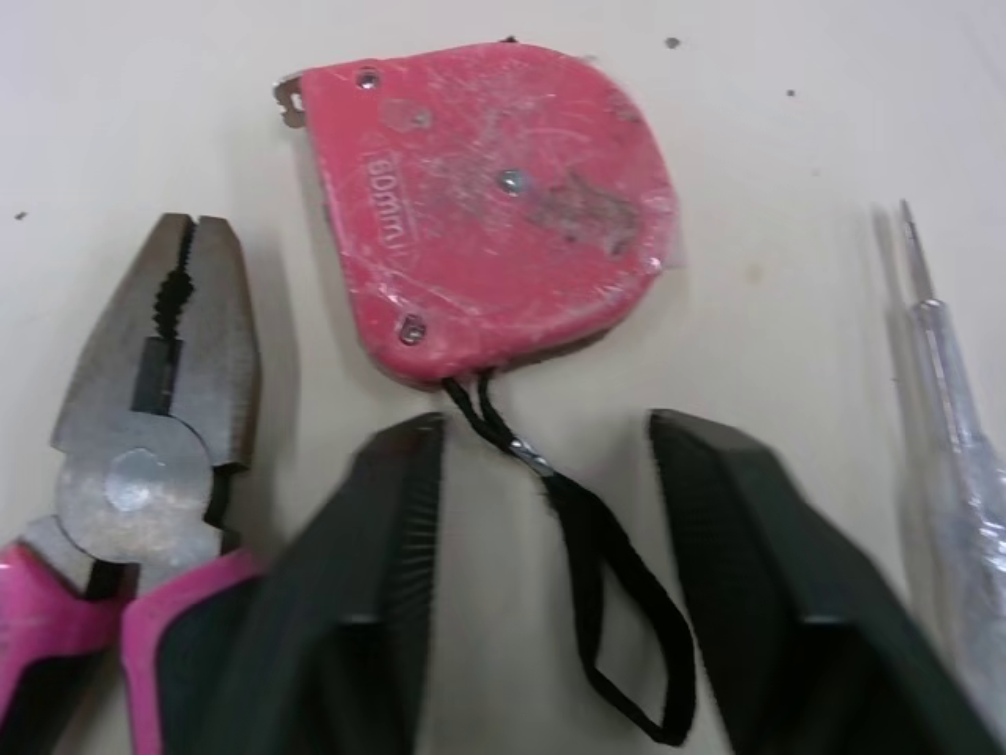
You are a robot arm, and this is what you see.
Give me the width of the tape measure seen at (489, 206), please. Answer in metres. -> about 0.061 metres
Estimate the distance that separates the pliers seen at (150, 409) and the tape measure seen at (489, 206). Answer in metres. -> about 0.063 metres
Distance of the tape measure seen at (489, 206) from the lens (metres)? -> about 0.108 metres
